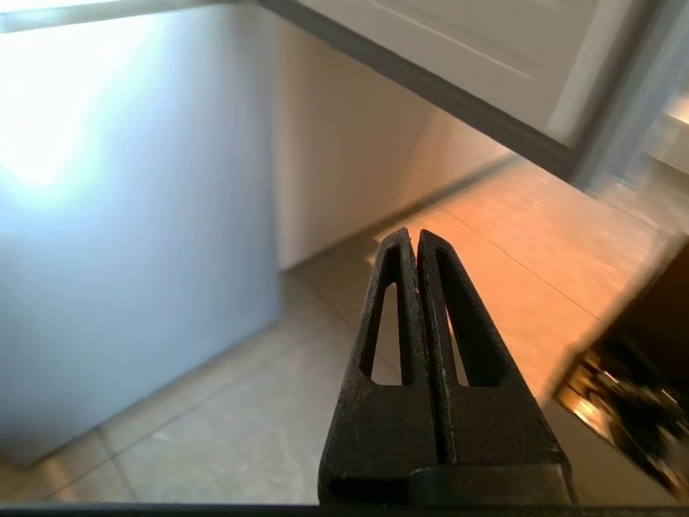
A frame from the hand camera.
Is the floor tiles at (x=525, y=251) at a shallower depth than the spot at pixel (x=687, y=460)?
No
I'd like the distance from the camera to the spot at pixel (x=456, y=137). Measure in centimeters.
140.5cm
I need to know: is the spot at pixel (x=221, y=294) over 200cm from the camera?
No
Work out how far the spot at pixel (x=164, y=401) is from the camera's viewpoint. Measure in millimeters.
1066mm
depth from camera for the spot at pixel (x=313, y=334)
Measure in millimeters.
1216mm
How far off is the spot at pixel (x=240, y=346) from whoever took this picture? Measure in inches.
46.3in
